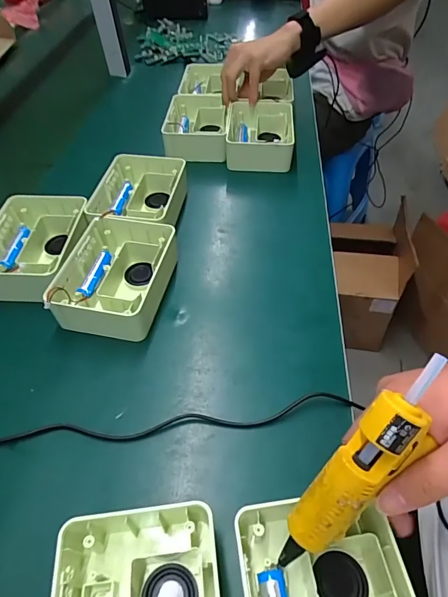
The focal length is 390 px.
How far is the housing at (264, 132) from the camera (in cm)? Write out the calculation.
Edge pixels: (261, 100), (261, 172)
Physical span ≈ 12.0 cm
Apparent span = 172 − 100 = 72 px
Depth = focal length × physical span / apparent span = 390 × 12.0 / 72 = 65.0 cm
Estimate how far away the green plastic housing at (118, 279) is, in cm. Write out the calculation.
Edge pixels: (48, 285), (168, 284)
Physical span ≈ 13.8 cm
Apparent span = √((168 − 48)² + (285 − 284)²) = 120 px
Depth = focal length × physical span / apparent span = 390 × 13.8 / 120 = 44.9 cm
